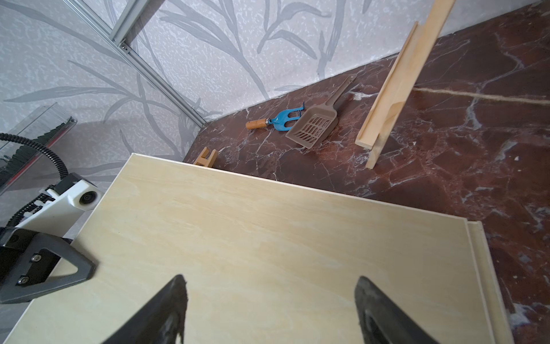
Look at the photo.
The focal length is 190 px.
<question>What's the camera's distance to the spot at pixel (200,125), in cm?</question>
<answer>90.7 cm</answer>
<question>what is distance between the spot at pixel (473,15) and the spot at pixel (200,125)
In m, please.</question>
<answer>0.891 m</answer>
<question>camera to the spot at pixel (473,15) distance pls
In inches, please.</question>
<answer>14.1 in</answer>
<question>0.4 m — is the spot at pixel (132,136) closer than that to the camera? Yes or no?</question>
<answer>no</answer>
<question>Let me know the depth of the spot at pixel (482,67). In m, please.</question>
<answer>0.303 m</answer>
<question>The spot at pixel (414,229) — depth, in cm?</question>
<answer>22.3 cm</answer>
